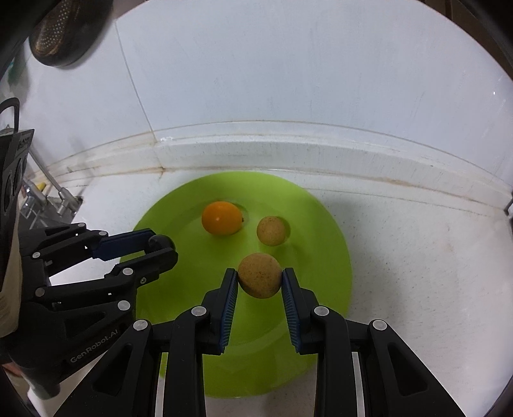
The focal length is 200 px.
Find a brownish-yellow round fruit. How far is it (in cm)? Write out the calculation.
Position in the image: (259, 269)
Edges: (258, 298), (260, 252)
Size in pixels = sqrt((260 - 258)^2 + (298 - 252)^2) = 46 px
Real size ≈ 2.8 cm
Depth = focal length * real size / size in pixels = 200 * 2.8 / 46 = 12.2 cm
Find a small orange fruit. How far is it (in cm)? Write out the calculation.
Position in the image: (221, 217)
Edges: (201, 218), (242, 218)
Size in pixels = 242 - 201 = 41 px
Real size ≈ 3.8 cm
Depth = focal length * real size / size in pixels = 200 * 3.8 / 41 = 18.5 cm
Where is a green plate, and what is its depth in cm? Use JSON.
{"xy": [259, 359], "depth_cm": 12.1}
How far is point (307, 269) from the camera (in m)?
0.161
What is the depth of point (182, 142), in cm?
23.5
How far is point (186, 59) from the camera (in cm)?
14.7
